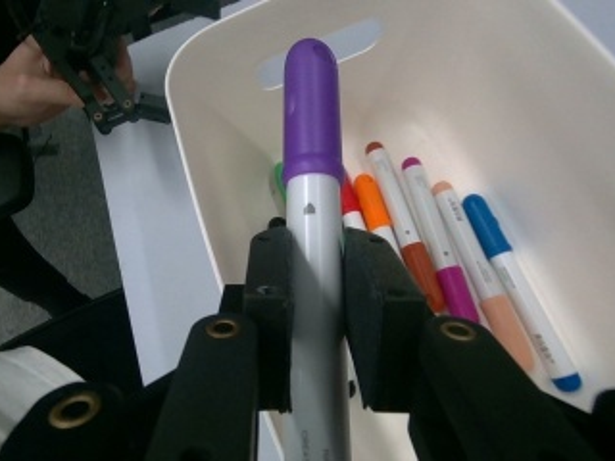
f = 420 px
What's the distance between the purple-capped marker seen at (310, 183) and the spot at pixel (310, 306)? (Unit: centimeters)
About 3.2 cm.

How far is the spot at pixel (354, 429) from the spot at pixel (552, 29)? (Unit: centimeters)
About 24.2 cm.

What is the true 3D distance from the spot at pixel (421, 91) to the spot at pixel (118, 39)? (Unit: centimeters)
About 23.2 cm.

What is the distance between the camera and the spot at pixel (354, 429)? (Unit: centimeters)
About 26.7 cm.

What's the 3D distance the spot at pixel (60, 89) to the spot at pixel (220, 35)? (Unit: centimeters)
About 16.4 cm.

